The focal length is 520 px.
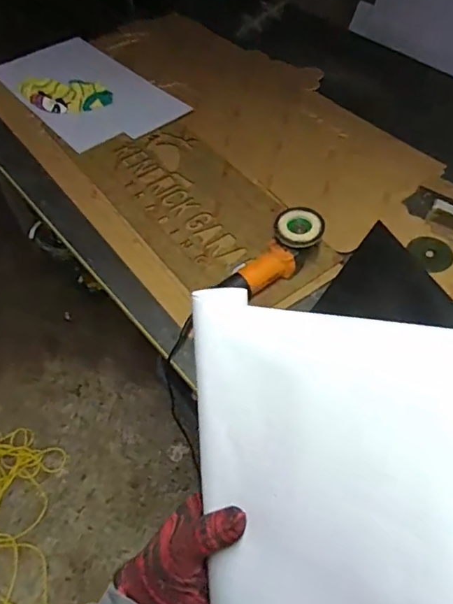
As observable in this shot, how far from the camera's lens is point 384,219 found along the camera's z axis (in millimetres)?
1142

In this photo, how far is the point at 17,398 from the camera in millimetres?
1845

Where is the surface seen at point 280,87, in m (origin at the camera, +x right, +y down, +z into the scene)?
(0.157, -0.623, 1.466)

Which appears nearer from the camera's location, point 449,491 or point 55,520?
point 449,491

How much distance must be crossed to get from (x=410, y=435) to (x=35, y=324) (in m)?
1.876

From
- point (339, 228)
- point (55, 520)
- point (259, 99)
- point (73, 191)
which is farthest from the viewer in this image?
point (55, 520)

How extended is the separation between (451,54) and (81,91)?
163.1 centimetres

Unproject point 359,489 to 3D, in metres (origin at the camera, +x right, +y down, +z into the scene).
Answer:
(0.087, 0.121, 0.333)

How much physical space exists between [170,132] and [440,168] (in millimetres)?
707

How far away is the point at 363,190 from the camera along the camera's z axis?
1193 mm

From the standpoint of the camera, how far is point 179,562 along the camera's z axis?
400mm

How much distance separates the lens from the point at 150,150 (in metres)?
1.346

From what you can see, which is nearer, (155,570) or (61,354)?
(155,570)

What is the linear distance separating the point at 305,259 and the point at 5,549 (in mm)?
1194

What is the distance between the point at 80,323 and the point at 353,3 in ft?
6.592

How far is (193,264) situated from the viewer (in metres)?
1.102

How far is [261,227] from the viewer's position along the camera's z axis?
1157 millimetres

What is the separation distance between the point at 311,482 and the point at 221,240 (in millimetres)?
836

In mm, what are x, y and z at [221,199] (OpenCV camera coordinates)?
(-12, -242, 1212)

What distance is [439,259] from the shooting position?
3.465ft

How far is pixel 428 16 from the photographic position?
7.100 feet

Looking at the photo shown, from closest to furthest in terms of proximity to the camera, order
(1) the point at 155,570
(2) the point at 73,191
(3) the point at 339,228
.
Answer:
1. (1) the point at 155,570
2. (3) the point at 339,228
3. (2) the point at 73,191

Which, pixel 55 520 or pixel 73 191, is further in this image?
pixel 55 520
